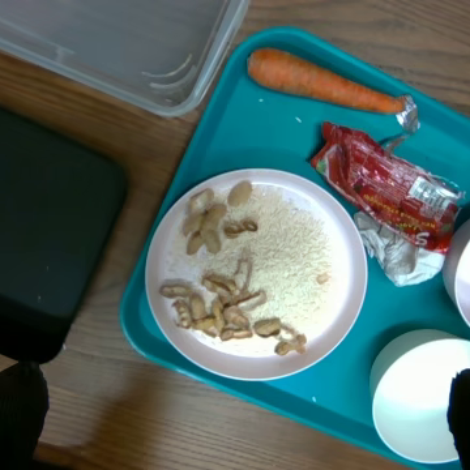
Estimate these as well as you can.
**Question:** How far is the carrot from the fingertips along the camera's axes (x right, y down, z forward)? Express x, y, z in centimetres as the signed offset from the fingertips to it.
**Answer:** (3.0, -15.5, 22.3)

**Question:** Where is the red wrapper located with respect to the camera? Answer as x, y, z in centimetres, with axes x right, y down, z forward.
**Answer:** (13.1, -3.2, 35.2)

